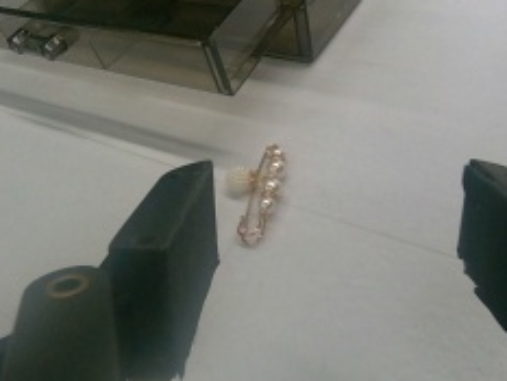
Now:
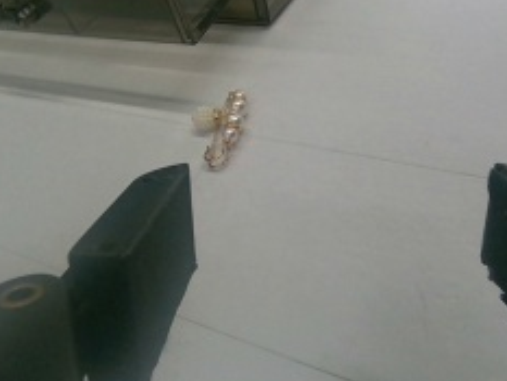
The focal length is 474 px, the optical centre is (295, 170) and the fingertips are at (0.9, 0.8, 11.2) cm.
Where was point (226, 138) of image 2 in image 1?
[262, 209]
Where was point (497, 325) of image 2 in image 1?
out of view
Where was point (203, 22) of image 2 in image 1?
[242, 70]
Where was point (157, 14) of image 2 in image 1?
[193, 60]
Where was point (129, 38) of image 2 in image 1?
[161, 79]
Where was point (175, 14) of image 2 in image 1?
[212, 65]
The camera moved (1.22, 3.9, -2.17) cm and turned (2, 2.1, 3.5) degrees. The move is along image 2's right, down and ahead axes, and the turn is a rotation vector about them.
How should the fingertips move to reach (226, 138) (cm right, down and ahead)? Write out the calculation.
Same point in image 1: (262, 209)
Lens distortion: small
Corrected for the turn = (262, 209) rotated by (-2, -2.1, -3.5) degrees = (247, 228)
Shift in y = 228 - 138 = 90 px
Pixels from centre = 228 - 170 = 58 px
Depth = (focal length * move down - pixels from centre * move ahead) / shift = (474 * 3.9 - 58 * (-2.17)) / 90 = (1848.6 - (-125.86)) / 90 = 1974.46 / 90 = 21.9 cm
Right of the camera = (x - centre x) * depth / focal length = (226 - 295) * 21.9 / 474 = -3.2 cm
Down from the camera = (y - centre y) * depth / focal length = (138 - 170) * 21.9 / 474 = -1.5 cm
Offset = (right, down, depth) - fingertips = (-3.2, -1.5, 21.9) - (0.9, 0.8, 11.2) = (-4.1, -2.3, 10.7) cm
If I closed now, would that point be between the fingertips? no
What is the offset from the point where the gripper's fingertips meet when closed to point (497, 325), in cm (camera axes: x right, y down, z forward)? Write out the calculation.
Same point in image 1: out of view, so can't triangulate
Estimated depth: about 14.4 cm
Right of the camera = (x - centre x) * depth / focal length = (497 - 295) * 14.4 / 474 = 6.1 cm
Down from the camera = (y - centre y) * depth / focal length = (325 - 170) * 14.4 / 474 = 4.7 cm
Offset = (right, down, depth) - fingertips = (6.1, 4.7, 14.4) - (0.9, 0.8, 11.2) = (5.2, 3.9, 3.2) cm
If I closed now, would that point be between the fingertips? no
